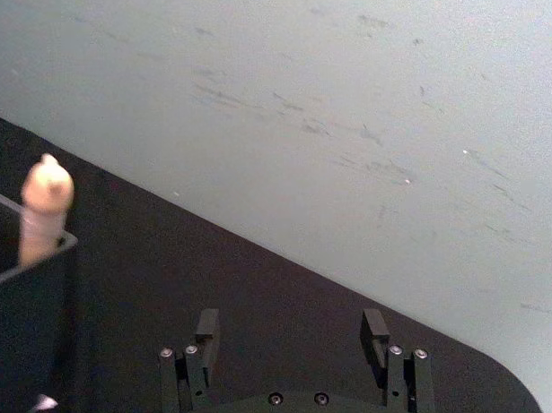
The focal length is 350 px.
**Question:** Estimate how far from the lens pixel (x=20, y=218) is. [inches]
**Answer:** 6.9in.

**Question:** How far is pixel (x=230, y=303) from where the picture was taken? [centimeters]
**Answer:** Roughly 35.7cm from the viewpoint.

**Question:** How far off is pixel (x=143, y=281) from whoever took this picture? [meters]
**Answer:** Pixel (x=143, y=281) sits about 0.346m away.

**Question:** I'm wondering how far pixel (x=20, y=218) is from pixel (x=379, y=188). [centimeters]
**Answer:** Close to 33.0cm.

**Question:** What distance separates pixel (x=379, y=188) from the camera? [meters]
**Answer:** About 0.396m from the camera.

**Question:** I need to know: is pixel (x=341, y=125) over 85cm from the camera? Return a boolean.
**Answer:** false

